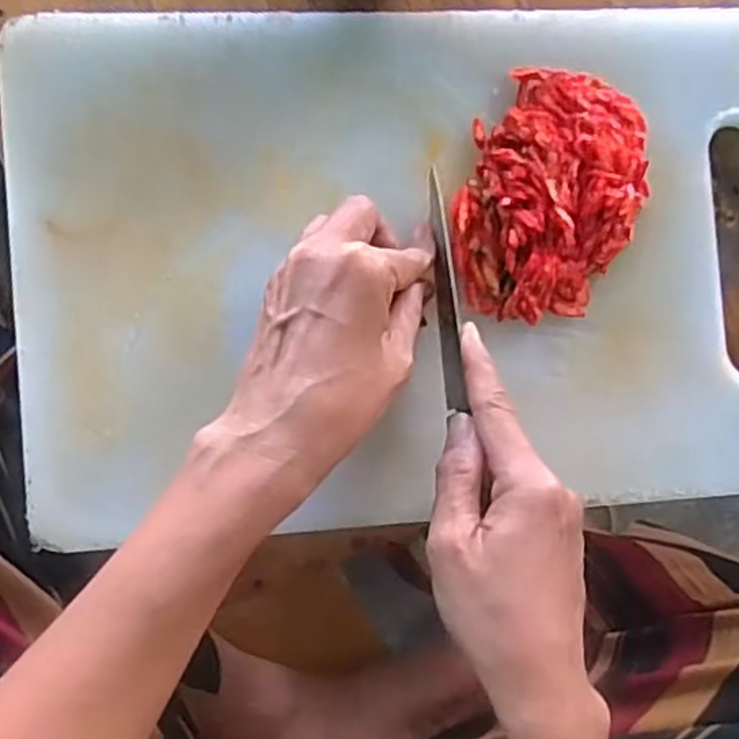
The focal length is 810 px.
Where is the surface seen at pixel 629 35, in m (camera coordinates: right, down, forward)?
(0.129, -0.164, 0.425)

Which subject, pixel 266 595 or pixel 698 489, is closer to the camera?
pixel 698 489

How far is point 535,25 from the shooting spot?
0.419 metres

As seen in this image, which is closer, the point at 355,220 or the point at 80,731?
the point at 80,731

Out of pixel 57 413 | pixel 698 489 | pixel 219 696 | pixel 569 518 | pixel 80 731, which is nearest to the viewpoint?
pixel 80 731

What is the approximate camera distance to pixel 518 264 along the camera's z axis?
0.393 meters

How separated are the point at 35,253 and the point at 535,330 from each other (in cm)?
23.8

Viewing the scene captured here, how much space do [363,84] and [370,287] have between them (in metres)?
0.137

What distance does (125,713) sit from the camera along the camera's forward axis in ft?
0.963

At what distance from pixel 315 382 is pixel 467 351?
0.082 meters

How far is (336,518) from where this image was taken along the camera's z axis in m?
0.383

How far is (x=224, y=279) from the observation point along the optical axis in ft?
1.266

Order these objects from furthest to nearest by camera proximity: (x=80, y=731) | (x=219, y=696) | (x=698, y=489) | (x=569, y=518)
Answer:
(x=219, y=696)
(x=698, y=489)
(x=569, y=518)
(x=80, y=731)

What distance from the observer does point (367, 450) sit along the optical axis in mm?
384

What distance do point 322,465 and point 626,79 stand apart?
0.848 ft

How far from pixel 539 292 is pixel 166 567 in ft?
0.717

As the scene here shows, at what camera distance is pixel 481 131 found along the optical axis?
409 mm

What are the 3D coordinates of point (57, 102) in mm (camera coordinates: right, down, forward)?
(-143, -120, 377)

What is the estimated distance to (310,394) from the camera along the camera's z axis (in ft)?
1.009

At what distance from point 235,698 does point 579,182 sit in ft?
1.139

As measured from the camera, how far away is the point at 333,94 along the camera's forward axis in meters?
0.403

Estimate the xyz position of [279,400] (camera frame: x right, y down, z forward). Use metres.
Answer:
(-0.035, 0.013, 0.309)

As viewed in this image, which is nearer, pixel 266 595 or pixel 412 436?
pixel 412 436
